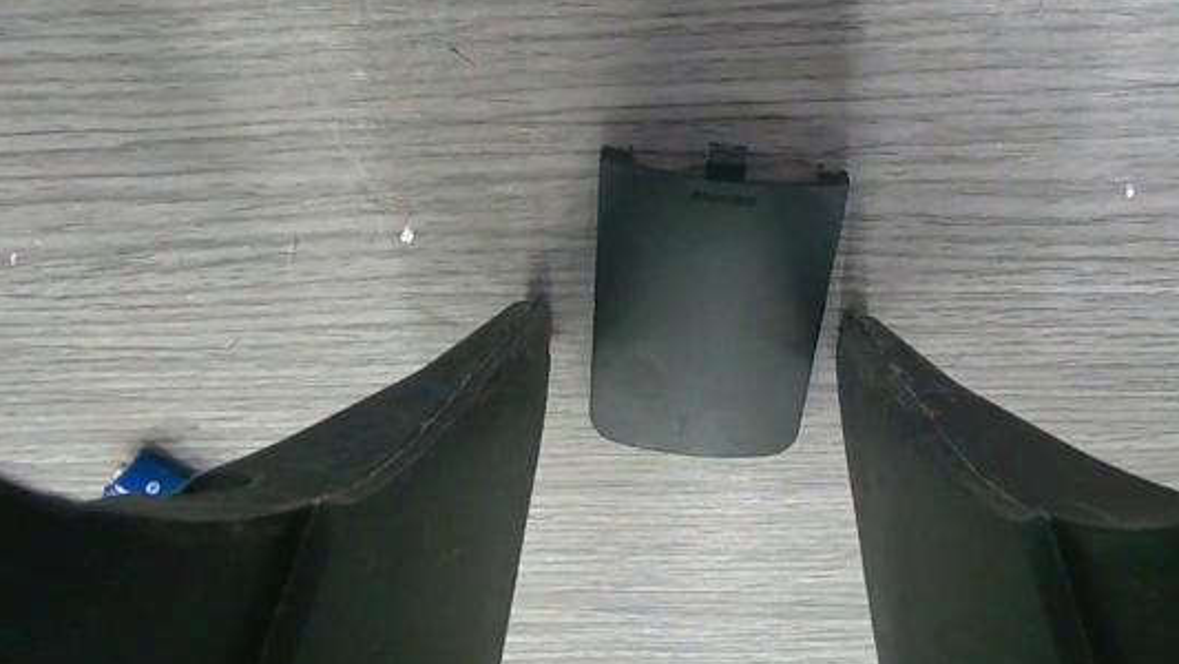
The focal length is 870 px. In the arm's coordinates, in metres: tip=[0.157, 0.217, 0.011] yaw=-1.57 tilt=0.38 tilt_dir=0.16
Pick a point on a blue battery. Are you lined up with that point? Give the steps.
Blue battery: at (155, 474)
Spot straight below the gripper: (690, 334)
Offset right in the picture ≈ -0.104 m
Offset up in the picture ≈ -0.036 m
Picture right, in the arm's axes = (cos(yaw), sin(yaw)) = (cos(-1.57), sin(-1.57)) = (0.001, -1.000)
Picture up, in the arm's axes = (-sin(yaw), cos(yaw)) = (1.000, 0.001)
Move = offset right · picture right + offset up · picture up = -0.104 · (0.001, -1.000) + (-0.036) · (1.000, 0.001) = (-0.036, 0.104) m
Goal = tip + move = (0.157, 0.217) + (-0.036, 0.104) = (0.121, 0.321) m
Distance to move = √((-0.036)² + 0.104²) = 0.110 m
Lined up (within 0.02 m)? 0.110 ≥ 0.02, so no
